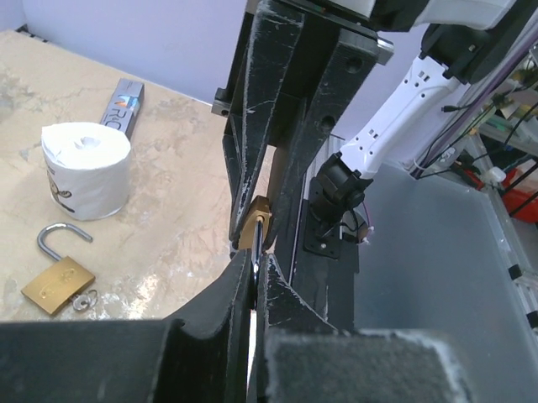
Question: Figure out the length of the white roll at (87, 154). [cm] Number only.
Answer: 14.4

Question: Find the depth of the white roll at (87, 154). [cm] Number only.
Answer: 44.0

Question: how far apart the white roll at (87, 154) and the padlock at (53, 289)
[cm] Number only.
Answer: 18.0

